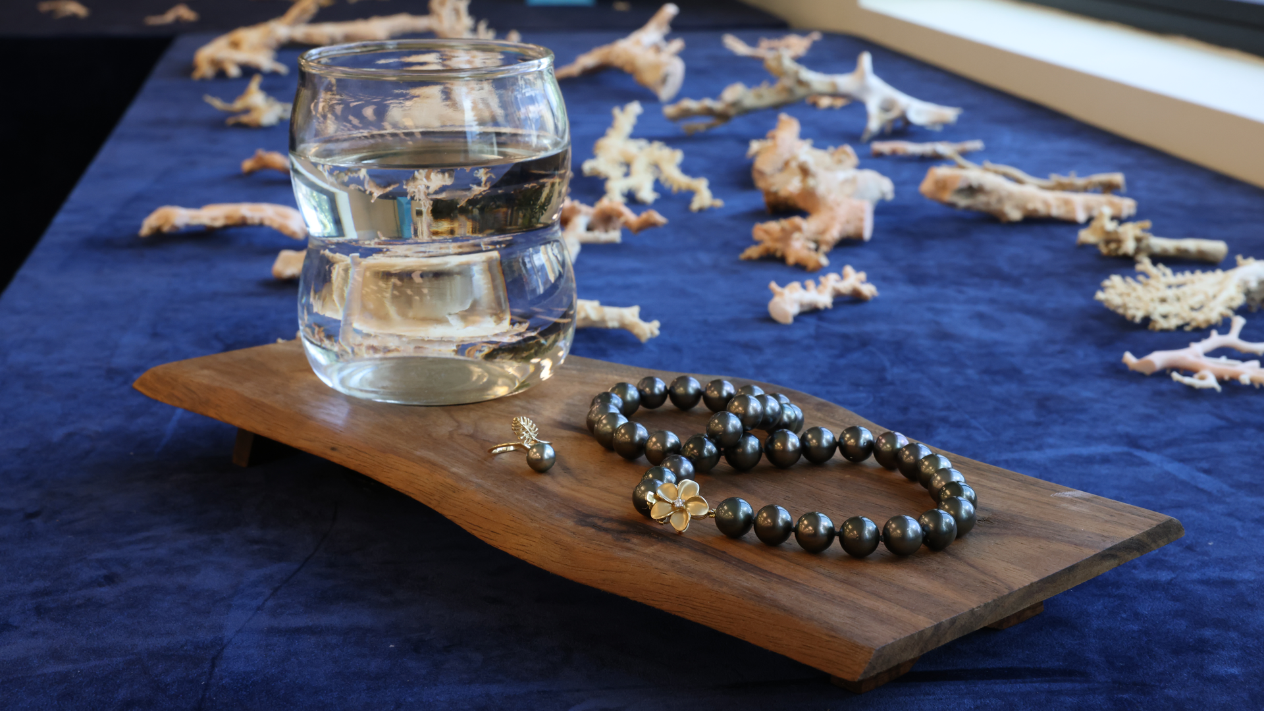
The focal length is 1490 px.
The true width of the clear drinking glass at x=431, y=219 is 7 cm.
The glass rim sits 46 cm from the camera.
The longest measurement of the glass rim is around 7 cm.
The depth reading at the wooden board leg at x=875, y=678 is 36 cm.
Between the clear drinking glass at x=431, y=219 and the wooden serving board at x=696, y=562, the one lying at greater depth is the clear drinking glass.
